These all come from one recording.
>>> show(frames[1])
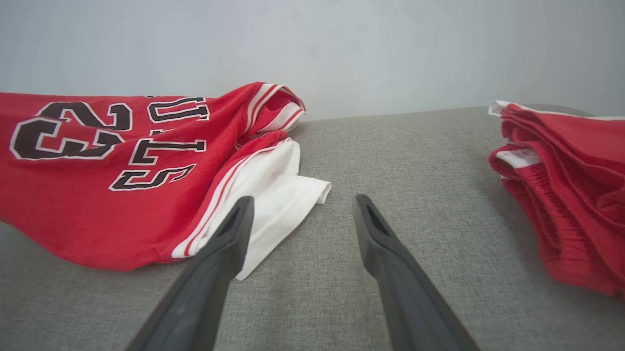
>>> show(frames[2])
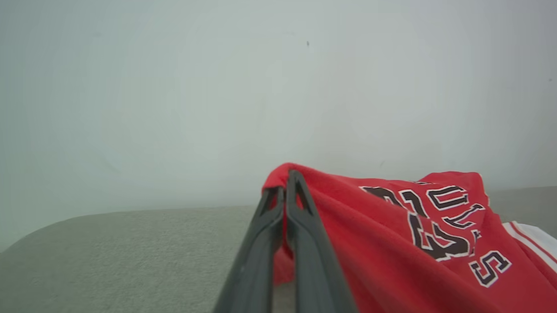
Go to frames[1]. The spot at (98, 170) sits 215 mm from the camera.
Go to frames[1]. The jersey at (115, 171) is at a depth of 220 mm.
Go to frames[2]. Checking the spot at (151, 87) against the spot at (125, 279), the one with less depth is the spot at (125, 279).
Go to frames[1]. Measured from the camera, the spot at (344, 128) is 320 mm away.
